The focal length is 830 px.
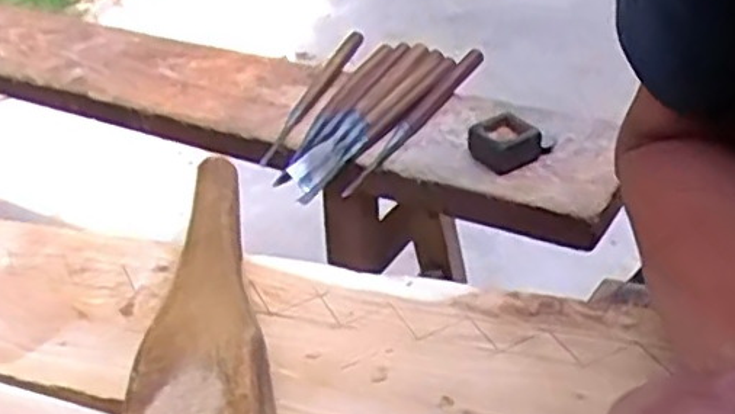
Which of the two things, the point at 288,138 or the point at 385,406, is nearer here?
the point at 385,406

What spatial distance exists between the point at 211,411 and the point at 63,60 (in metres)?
0.795

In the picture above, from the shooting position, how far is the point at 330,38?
225.3cm

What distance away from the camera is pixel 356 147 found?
760 mm

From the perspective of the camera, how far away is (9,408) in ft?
1.345

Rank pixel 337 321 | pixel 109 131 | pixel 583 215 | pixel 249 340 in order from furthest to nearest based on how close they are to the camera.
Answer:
1. pixel 109 131
2. pixel 583 215
3. pixel 337 321
4. pixel 249 340

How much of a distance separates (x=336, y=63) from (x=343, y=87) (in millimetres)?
64

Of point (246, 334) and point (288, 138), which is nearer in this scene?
point (246, 334)

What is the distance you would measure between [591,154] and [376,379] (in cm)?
38.9

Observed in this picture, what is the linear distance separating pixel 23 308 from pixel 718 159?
1.246ft

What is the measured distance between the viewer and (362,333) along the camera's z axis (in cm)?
43.3

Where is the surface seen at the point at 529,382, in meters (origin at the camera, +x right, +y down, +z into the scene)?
(0.077, 0.084, 0.397)

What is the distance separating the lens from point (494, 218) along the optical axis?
671mm

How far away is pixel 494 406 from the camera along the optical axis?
0.387 meters

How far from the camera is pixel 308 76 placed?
2.918 ft

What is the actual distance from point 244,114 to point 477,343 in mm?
507

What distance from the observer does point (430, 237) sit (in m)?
0.970

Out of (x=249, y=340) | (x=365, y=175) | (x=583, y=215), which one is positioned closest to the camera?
(x=249, y=340)

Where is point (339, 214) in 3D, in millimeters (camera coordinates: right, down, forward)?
(-29, 7, 841)

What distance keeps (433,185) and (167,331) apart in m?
0.370

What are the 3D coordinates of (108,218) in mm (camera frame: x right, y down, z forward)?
(-403, 18, 1287)

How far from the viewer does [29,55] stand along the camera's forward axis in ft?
3.417

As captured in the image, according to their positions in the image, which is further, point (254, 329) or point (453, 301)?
point (453, 301)
